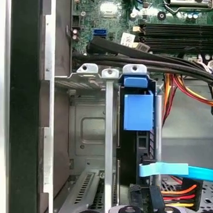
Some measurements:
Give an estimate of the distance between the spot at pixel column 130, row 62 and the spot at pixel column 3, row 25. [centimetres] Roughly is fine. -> roughly 21 cm
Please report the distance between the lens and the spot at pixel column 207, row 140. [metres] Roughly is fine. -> roughly 0.32 m
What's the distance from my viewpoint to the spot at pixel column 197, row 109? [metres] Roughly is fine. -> roughly 0.32 m
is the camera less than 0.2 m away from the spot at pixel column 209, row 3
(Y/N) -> N
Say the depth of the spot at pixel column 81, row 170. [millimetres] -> roughly 323 mm
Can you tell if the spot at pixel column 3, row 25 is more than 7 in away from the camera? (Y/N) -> Y
